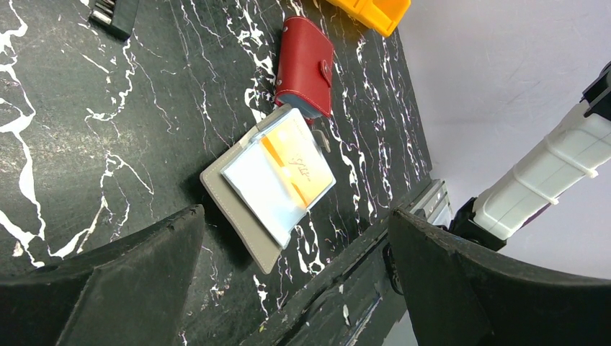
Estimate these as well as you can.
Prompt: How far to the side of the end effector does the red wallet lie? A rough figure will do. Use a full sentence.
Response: Laterally, the red wallet lies away from the gripper tips by 10 mm to the right.

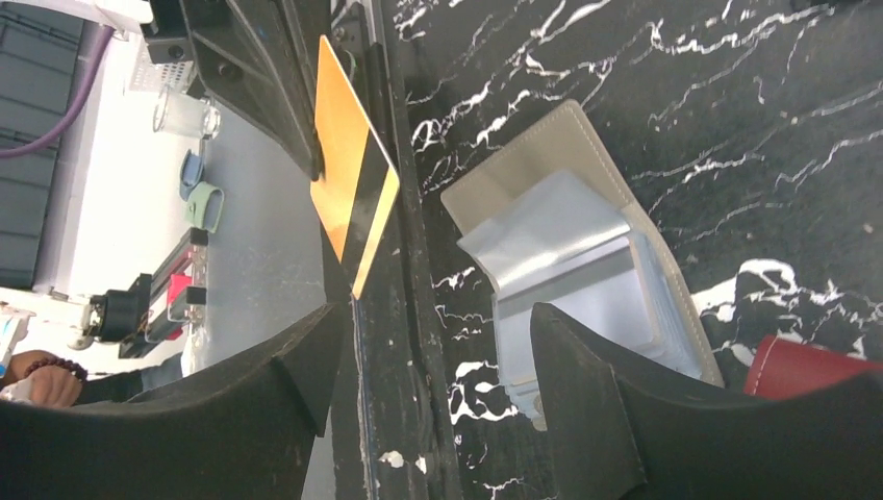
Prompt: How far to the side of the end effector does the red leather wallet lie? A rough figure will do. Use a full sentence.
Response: Laterally, the red leather wallet lies away from the gripper tips by 127 mm to the right.

